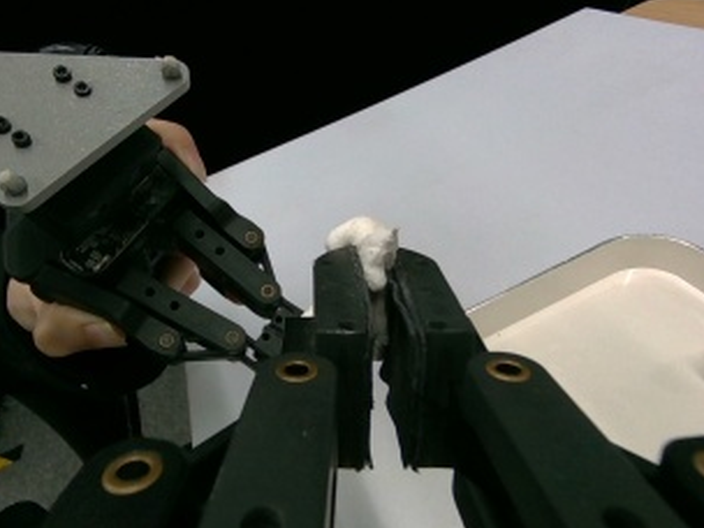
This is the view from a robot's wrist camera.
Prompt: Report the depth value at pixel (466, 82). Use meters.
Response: 0.515 m.

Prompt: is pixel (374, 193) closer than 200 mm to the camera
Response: No.

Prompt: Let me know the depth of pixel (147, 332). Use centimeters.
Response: 16.9 cm.

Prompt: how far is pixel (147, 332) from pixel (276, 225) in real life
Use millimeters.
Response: 251 mm.

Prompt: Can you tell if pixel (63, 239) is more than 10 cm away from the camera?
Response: Yes.

